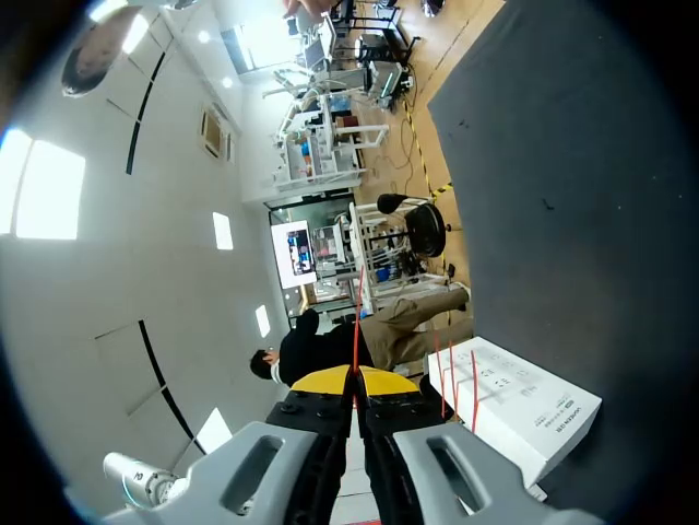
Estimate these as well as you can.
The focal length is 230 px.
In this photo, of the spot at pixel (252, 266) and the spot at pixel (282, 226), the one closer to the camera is the spot at pixel (282, 226).
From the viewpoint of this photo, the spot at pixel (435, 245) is 1.22 m away.
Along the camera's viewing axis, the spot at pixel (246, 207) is 4.41 m out.
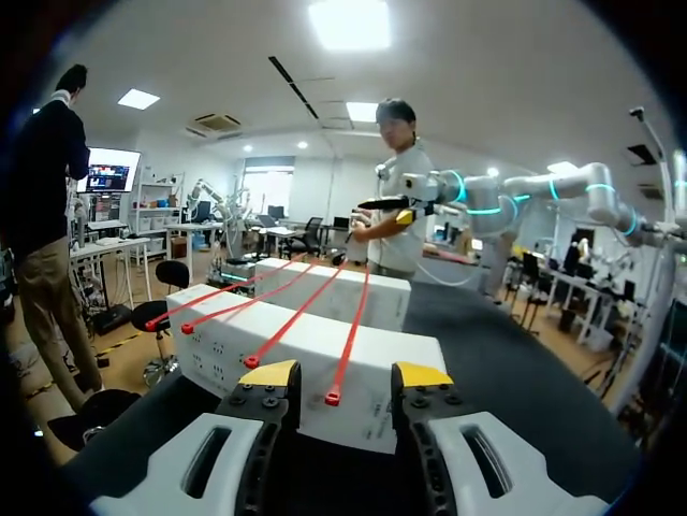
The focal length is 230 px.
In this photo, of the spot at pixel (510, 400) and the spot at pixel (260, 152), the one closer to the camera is the spot at pixel (510, 400).
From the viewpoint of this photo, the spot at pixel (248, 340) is 0.17 m away.
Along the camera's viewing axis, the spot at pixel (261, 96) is 2.30 m out.
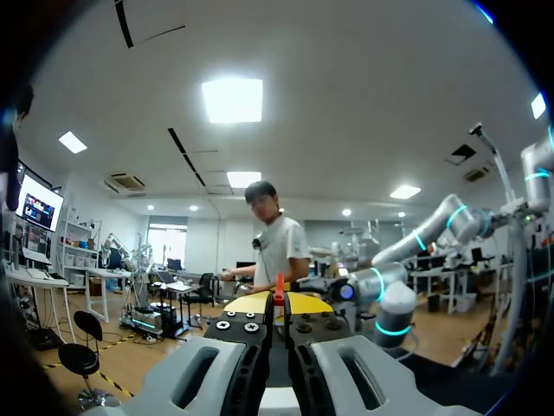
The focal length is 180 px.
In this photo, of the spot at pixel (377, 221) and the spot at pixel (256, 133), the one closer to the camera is the spot at pixel (256, 133).
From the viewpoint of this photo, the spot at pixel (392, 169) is 2.87 m away.
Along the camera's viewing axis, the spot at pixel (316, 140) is 2.28 m out.
